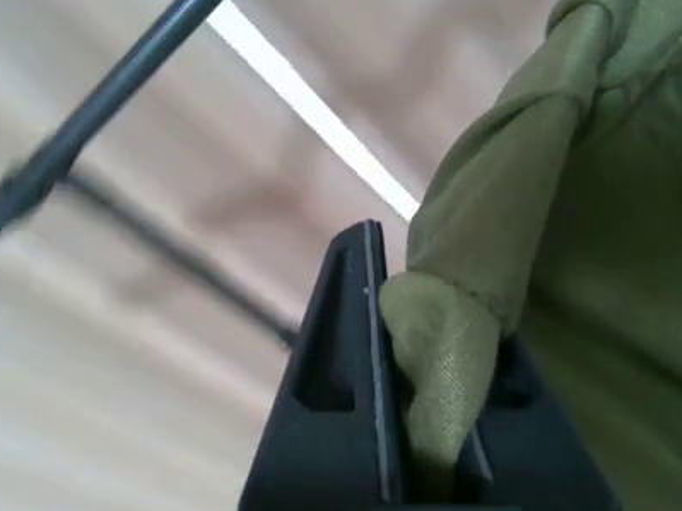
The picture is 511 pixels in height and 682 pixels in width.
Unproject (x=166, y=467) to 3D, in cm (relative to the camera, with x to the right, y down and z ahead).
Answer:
(-33.4, 40.6, 106.8)

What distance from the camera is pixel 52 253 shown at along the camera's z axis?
30.11 inches

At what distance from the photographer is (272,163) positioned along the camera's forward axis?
29.00 inches

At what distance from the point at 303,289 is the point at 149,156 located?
296 millimetres

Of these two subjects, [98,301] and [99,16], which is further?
[98,301]

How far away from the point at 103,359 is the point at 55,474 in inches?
12.61

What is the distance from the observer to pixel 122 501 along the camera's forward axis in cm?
111.3

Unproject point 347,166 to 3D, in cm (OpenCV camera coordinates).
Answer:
(0.9, -11.8, 74.7)

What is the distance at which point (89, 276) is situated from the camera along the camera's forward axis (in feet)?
2.603

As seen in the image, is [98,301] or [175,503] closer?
[98,301]

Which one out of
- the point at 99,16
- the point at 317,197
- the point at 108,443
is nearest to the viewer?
the point at 99,16

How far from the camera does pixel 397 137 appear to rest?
28.62 inches

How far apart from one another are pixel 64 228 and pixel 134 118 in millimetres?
186

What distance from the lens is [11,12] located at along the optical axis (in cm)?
59.2

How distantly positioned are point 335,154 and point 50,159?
0.403 metres

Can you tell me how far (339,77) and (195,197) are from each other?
0.796ft

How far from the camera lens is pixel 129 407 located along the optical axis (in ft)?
3.148

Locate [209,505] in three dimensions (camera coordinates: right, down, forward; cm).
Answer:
(-27.4, 52.0, 115.8)

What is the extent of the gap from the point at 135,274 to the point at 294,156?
28.8 cm

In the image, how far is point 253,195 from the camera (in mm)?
756

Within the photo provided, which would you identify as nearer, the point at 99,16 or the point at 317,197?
the point at 99,16

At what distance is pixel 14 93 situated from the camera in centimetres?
63.6

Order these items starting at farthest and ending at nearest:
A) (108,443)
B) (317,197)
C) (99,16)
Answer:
(108,443) → (317,197) → (99,16)
